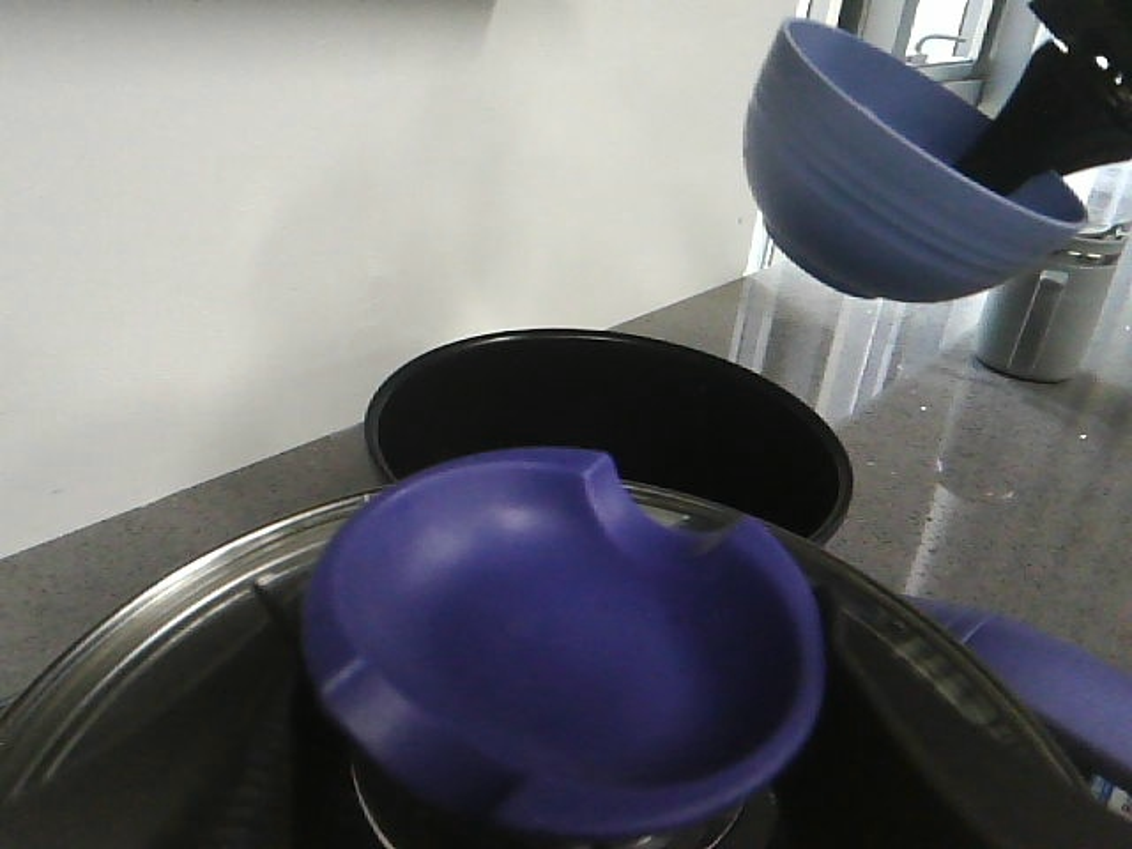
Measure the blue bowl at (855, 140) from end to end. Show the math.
True size ≈ 12.5 cm
Edges: (754, 96), (1014, 274)
Apparent size = √((1014 - 754)² + (274 - 96)²) = 315 px
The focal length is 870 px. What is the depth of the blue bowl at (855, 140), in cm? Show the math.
Depth = focal length × true size / apparent size = 870 × 12.5 / 315 = 34.5 cm
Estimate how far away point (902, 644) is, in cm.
9.6
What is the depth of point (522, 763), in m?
0.09
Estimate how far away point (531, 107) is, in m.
0.58
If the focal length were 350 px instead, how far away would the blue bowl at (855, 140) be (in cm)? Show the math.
Depth = focal length × true size / apparent size = 350 × 12.5 / 315 = 13.9 cm
